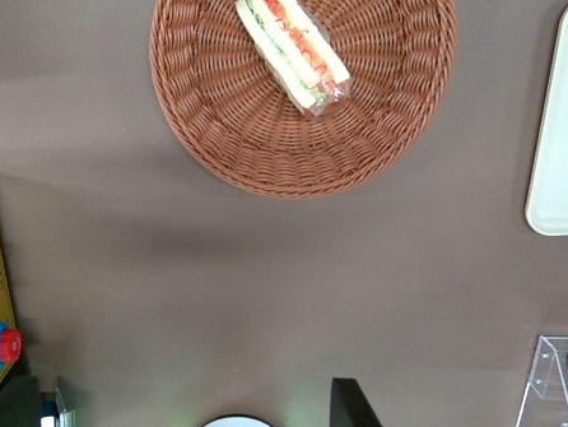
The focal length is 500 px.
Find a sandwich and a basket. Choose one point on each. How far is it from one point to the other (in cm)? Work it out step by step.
Sandwich: at (293, 41), depth ≈ 44.1 cm
Basket: at (198, 106), depth ≈ 53.4 cm
Gap across the image ≈ 9.8 cm
Depth gap = 53.4 - 44.1 = 9.3 cm
Straight-line distance = sqrt(gap across the image^2 + depth gap^2) = sqrt(9.8^2 + 9.3^2) = 13.5 cm
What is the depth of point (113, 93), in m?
0.556
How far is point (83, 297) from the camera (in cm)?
65.9
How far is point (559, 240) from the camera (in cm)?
59.3
